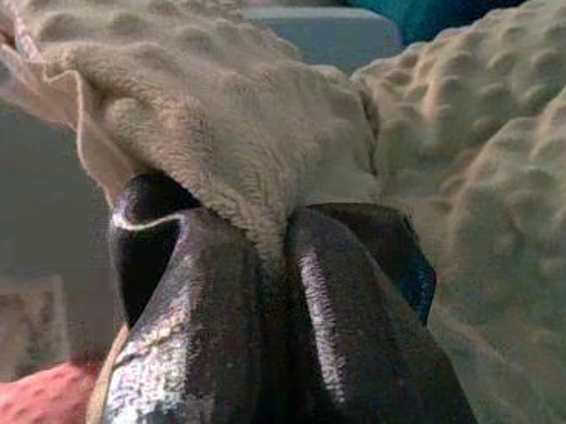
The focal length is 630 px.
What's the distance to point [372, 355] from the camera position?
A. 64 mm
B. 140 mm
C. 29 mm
A
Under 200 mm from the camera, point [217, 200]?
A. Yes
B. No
A
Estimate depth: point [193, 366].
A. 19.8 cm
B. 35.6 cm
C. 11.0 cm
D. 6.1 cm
D
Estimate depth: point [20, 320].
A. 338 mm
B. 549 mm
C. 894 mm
C
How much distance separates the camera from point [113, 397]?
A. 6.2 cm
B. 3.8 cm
A
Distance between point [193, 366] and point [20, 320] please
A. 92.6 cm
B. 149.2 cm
A
